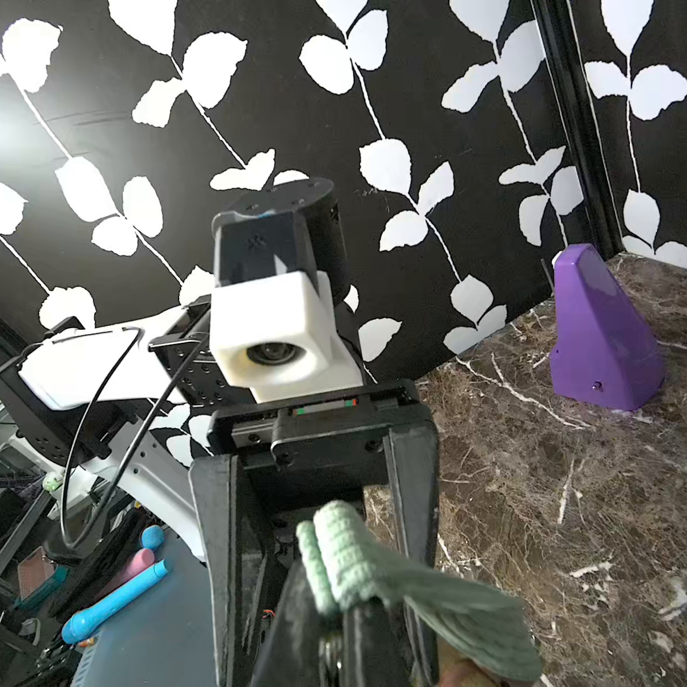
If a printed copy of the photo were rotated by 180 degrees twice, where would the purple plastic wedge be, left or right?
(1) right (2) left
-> 1
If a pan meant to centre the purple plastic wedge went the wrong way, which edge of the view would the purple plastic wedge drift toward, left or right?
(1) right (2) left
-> 1
